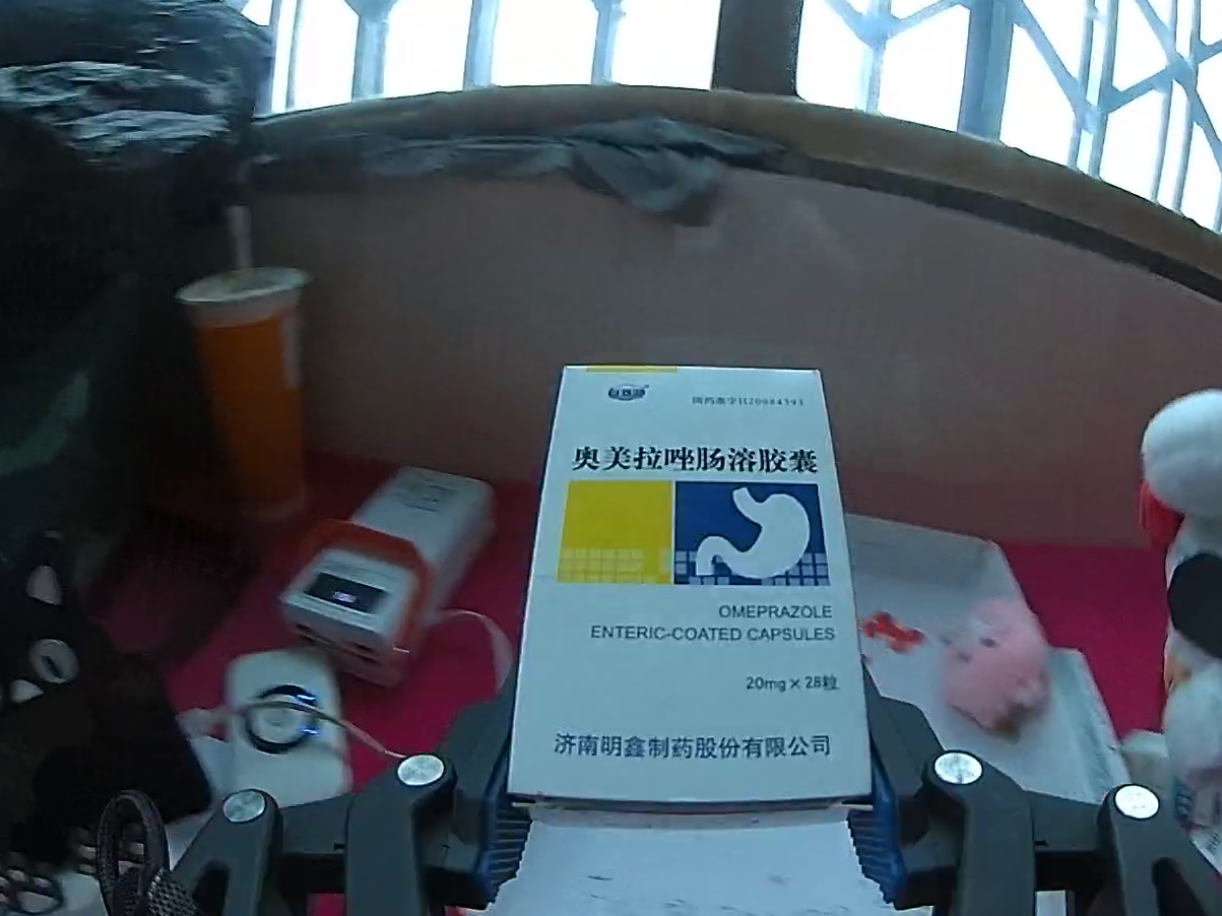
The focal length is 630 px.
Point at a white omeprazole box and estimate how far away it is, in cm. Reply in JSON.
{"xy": [691, 669], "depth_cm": 8.4}
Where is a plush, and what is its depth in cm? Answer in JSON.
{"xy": [995, 678], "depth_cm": 28.2}
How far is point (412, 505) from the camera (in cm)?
35.2
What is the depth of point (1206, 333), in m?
0.388
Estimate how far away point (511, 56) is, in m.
0.496
